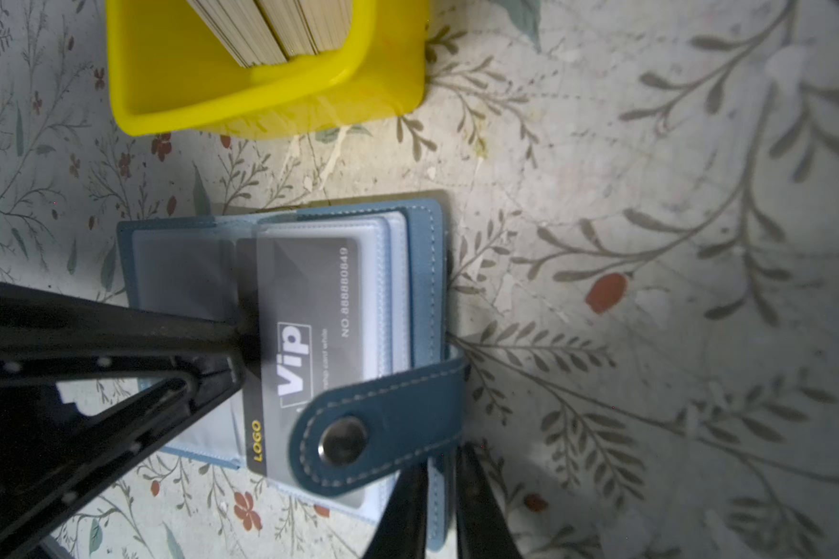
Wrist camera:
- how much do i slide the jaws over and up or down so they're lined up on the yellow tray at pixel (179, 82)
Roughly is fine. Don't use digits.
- Eighty-eight millimetres to the left and ninety-five millimetres up.
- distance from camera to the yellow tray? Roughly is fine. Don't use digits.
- One hundred five millimetres.
